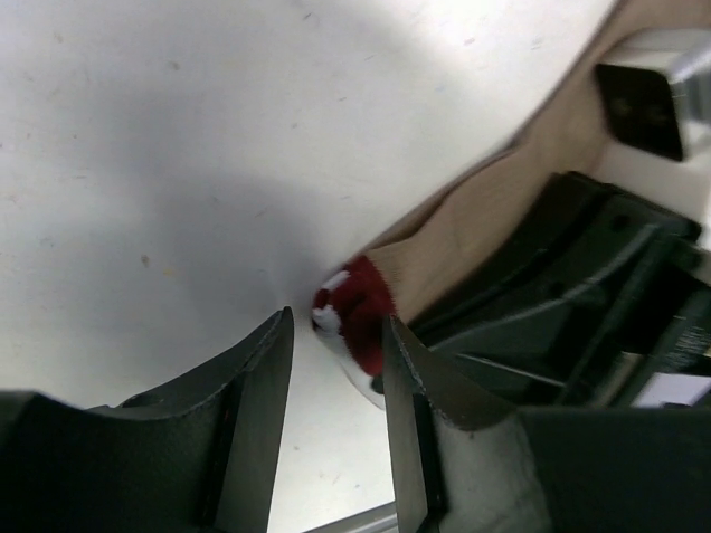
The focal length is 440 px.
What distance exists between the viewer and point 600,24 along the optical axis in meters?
0.175

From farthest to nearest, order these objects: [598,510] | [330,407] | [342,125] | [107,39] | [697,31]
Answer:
[330,407] > [697,31] > [342,125] > [107,39] > [598,510]

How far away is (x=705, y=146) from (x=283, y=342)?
0.553ft

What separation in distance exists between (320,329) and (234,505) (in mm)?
84

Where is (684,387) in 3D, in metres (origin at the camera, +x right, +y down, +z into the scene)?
(0.144, 0.053, 0.189)

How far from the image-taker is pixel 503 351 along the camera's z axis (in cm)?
18.0

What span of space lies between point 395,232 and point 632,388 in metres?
0.111

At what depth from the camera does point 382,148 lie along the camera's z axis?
145 mm

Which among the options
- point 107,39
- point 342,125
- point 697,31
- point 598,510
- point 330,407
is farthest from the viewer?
point 330,407

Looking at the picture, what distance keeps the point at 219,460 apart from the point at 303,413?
5.07 inches

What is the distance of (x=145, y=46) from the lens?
9.5 cm

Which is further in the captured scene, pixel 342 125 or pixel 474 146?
pixel 474 146

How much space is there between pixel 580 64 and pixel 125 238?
18.2cm

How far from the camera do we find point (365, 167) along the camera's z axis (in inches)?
5.72

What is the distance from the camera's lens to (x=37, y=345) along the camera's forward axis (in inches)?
4.50

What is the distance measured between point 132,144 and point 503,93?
130 mm

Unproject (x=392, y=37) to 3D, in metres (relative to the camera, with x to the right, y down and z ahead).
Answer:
(0.011, -0.067, 0.127)

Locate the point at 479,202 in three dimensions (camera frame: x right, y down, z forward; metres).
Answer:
(0.052, -0.027, 0.184)

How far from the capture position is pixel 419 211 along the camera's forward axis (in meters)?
0.171

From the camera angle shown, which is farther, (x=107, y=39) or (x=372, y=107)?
(x=372, y=107)

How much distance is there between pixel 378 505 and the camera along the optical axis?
0.980 ft

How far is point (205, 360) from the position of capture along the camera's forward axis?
14.8 centimetres

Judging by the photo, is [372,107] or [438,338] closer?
[372,107]
